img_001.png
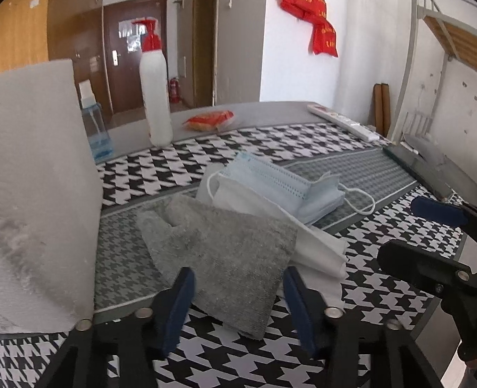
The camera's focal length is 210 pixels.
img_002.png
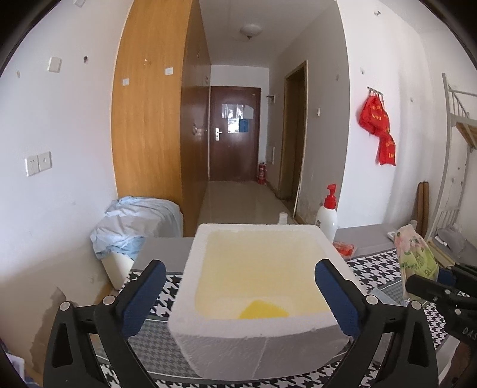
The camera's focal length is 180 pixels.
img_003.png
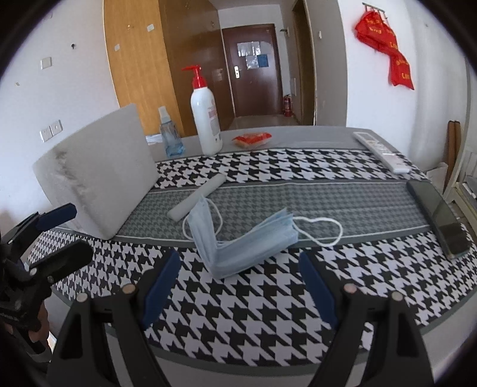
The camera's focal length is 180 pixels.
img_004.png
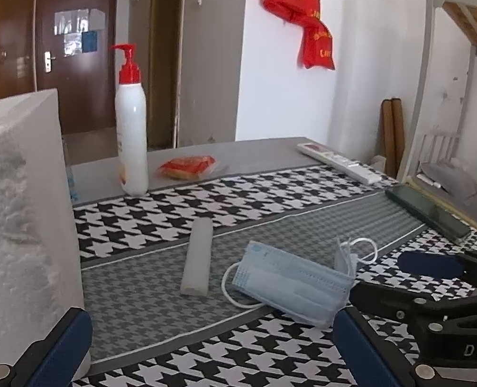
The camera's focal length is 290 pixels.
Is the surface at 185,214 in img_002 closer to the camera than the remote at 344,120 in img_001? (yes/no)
no

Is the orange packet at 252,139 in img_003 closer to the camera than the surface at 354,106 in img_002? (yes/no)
yes

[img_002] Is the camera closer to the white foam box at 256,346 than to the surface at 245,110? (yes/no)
yes

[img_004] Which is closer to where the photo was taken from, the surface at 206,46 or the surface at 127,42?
the surface at 206,46

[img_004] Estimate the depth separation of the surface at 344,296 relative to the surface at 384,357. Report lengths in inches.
5.0in

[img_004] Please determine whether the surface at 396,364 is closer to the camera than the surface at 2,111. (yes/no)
yes

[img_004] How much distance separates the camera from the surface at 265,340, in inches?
7.7in

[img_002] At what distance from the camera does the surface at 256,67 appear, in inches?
118.9in

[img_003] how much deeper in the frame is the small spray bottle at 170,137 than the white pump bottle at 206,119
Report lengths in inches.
2.3in

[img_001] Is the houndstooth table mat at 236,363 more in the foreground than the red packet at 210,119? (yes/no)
yes

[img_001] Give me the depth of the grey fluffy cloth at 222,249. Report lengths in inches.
5.6in

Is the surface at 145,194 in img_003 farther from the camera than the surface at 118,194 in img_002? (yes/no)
no

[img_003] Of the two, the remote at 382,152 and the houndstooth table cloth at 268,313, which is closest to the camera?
the houndstooth table cloth

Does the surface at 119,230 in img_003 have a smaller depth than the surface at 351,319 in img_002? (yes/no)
no

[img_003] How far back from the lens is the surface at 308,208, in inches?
8.7in

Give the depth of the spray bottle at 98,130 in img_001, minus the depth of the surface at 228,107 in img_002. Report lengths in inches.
-120.9in

